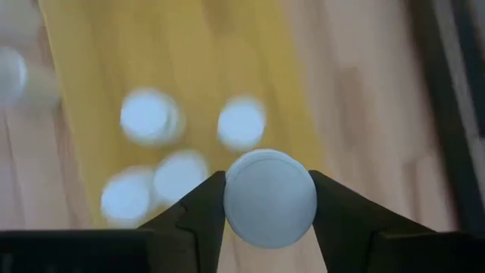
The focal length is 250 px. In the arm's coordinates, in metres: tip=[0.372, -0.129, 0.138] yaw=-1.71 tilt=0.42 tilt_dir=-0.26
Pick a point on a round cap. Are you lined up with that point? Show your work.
Round cap: pixel (270, 192)
Where the gripper would land: (266, 179)
Error right in the picture ≈ -0.002 m
Error up in the picture ≈ -0.003 m
Picture right, in the arm's axes = (cos(yaw), sin(yaw)) = (cos(-1.71), sin(-1.71)) = (-0.139, -0.990)
Picture up, in the arm's axes = (-sin(yaw), cos(yaw)) = (0.990, -0.139)
Move = error right × picture right + error up × picture up = -0.002 × (-0.139, -0.990) + (-0.003) × (0.990, -0.139) = (-0.003, 0.002) m
New position = tip + move = (0.372, -0.129) + (-0.003, 0.002) = (0.369, -0.127) m
Distance to move = √((-0.003)² + 0.002²) = 0.004 m
Lined up (within 0.02 m)? 0.004 < 0.02, so yes
